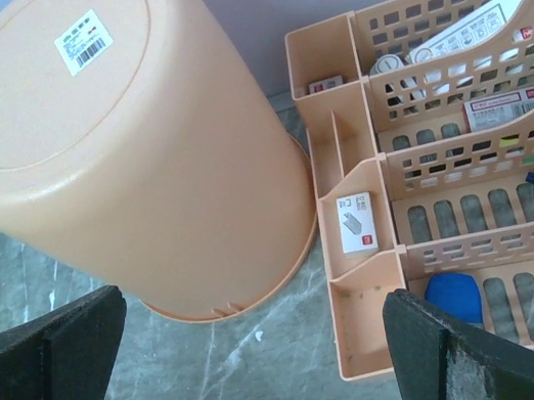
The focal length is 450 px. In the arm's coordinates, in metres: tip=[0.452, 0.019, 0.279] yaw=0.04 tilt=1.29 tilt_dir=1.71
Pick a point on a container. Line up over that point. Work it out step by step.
Container: pixel (130, 163)
Where the gripper would land: (358, 375)
Gap right in the image: about -0.087 m
Gap up in the image: about 0.094 m
Image right, in the arm's axes = (cos(yaw), sin(yaw)) = (cos(0.04), sin(0.04)) = (0.999, 0.040)
Image up, in the arm's axes = (-sin(yaw), cos(yaw)) = (-0.040, 0.999)
Move = gap right * image right + gap up * image up = -0.087 * (0.999, 0.040) + 0.094 * (-0.040, 0.999) = (-0.091, 0.090) m
Goal = tip + move = (0.452, 0.019) + (-0.091, 0.090) = (0.361, 0.109) m
Distance to move = sqrt((-0.091)^2 + 0.090^2) = 0.128 m
Already lined up (within 0.02 m)? 0.128 >= 0.02, so no
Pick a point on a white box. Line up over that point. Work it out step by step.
White box: pixel (359, 242)
Where the gripper would land: (358, 375)
Gap right in the image: about 0.008 m
Gap up in the image: about 0.111 m
Image right, in the arm's axes = (cos(yaw), sin(yaw)) = (cos(0.04), sin(0.04)) = (0.999, 0.040)
Image up, in the arm's axes = (-sin(yaw), cos(yaw)) = (-0.040, 0.999)
Move = gap right * image right + gap up * image up = 0.008 * (0.999, 0.040) + 0.111 * (-0.040, 0.999) = (0.004, 0.111) m
Goal = tip + move = (0.452, 0.019) + (0.004, 0.111) = (0.456, 0.130) m
Distance to move = sqrt(0.004^2 + 0.111^2) = 0.111 m
Already lined up (within 0.02 m)? 0.111 >= 0.02, so no
